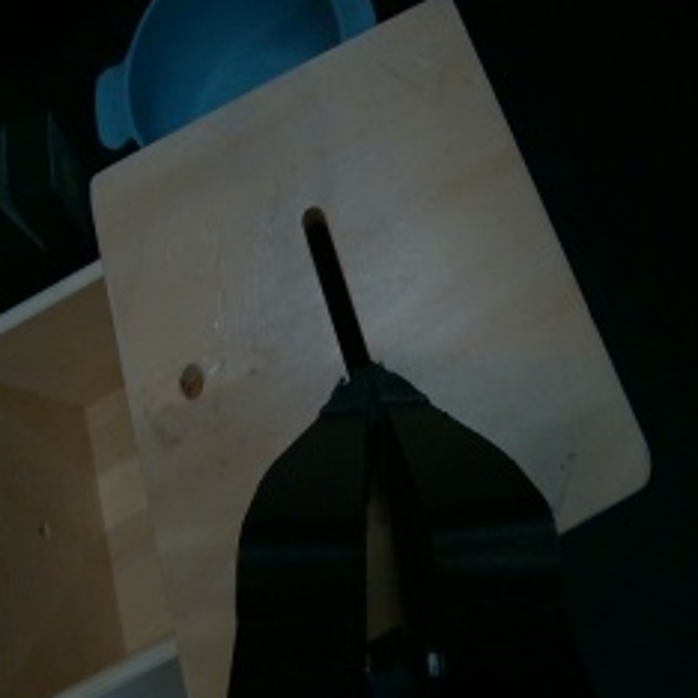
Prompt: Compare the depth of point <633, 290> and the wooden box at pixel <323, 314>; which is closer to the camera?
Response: wooden box at pixel <323, 314>

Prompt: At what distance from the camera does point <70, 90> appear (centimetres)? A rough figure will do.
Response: 31

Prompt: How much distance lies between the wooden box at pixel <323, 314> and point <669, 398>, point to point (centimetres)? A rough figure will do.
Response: 19

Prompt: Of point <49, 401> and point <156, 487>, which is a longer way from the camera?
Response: point <49, 401>

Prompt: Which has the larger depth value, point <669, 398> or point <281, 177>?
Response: point <669, 398>

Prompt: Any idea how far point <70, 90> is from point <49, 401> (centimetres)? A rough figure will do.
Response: 17

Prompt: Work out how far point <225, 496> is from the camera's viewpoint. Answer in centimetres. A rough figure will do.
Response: 15

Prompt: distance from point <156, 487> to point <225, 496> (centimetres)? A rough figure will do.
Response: 2

